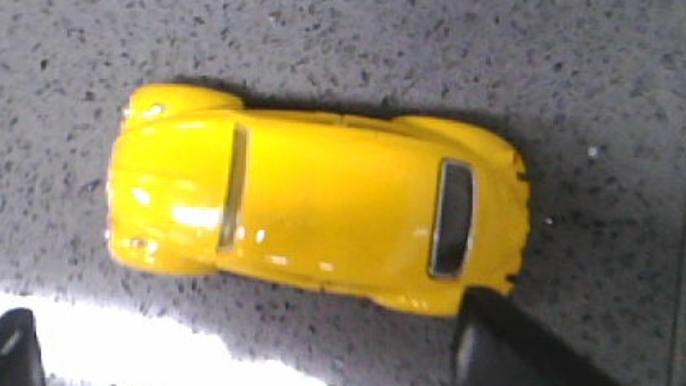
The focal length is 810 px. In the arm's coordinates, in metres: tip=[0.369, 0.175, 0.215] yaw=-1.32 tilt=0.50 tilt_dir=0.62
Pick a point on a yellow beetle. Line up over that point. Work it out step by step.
Yellow beetle: at (401, 211)
Going straight down, the gripper lands at: (333, 298)
Error right in the image ≈ 0.019 m
Error up in the image ≈ 0.022 m
Image right, in the arm's axes = (cos(yaw), sin(yaw)) = (cos(-1.32), sin(-1.32)) = (0.248, -0.969)
Image up, in the arm's axes = (-sin(yaw), cos(yaw)) = (0.969, 0.248)
Move = error right × image right + error up × image up = 0.019 × (0.248, -0.969) + 0.022 × (0.969, 0.248) = (0.026, -0.013) m
Goal = tip + move = (0.369, 0.175) + (0.026, -0.013) = (0.395, 0.162) m
Distance to move = √(0.026² + (-0.013)²) = 0.029 m
Lined up before moving (within 0.02 m)? 0.029 ≥ 0.02, so no
